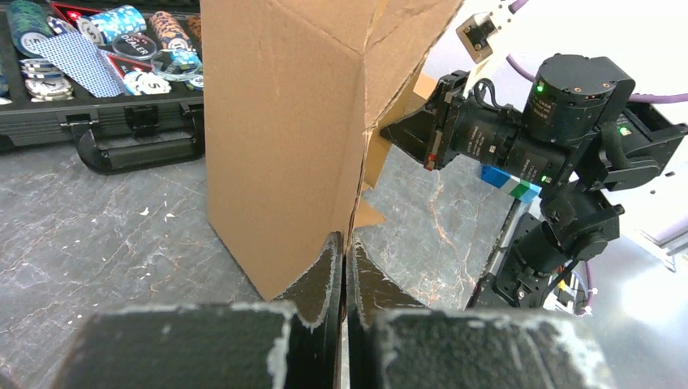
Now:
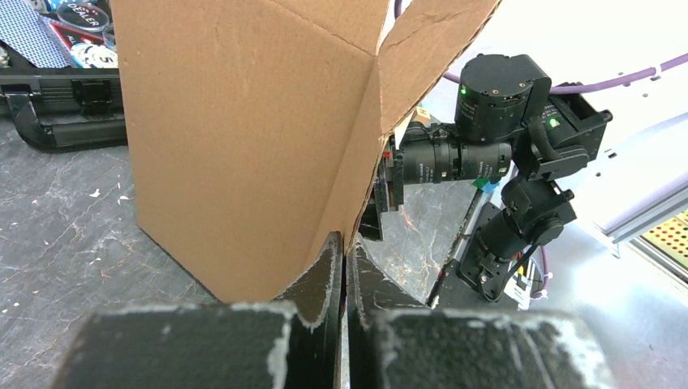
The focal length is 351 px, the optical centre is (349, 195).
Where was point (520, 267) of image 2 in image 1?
[561, 282]
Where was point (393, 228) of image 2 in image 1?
[427, 242]
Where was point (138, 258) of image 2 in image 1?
[183, 273]
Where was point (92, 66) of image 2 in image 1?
[142, 92]
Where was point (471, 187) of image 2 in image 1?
[508, 197]
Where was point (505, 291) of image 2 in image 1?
[545, 307]
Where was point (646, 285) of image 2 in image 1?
out of view
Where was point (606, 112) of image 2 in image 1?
moved
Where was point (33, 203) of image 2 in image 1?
[92, 221]
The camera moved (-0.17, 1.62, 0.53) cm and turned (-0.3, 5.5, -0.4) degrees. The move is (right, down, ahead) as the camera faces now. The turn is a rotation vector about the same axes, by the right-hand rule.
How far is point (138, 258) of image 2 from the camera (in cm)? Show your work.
Match in image 1: (183, 273)
Lens distortion: small
Corrected for the turn = (183, 273) rotated by (0.3, -5.5, 0.4) degrees = (139, 274)
Disparity in y = 274 - 258 = 16 px
Pixels from centre = 274 - 195 = 79 px
Depth = (focal length * move down - pixels from centre * move ahead) / disparity = (351 * 1.62 - 79 * 0.53) / 16 = (568.62 - 41.87) / 16 = 526.75 / 16 = 32.9 cm
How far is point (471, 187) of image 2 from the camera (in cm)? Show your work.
Match in image 1: (508, 197)
Lens distortion: small
Corrected for the turn = (508, 197) rotated by (0.3, -5.5, 0.4) degrees = (469, 196)
Disparity in y = 196 - 187 = 9 px, too small to triangulate
Depth by eye ≈ 64.6 cm
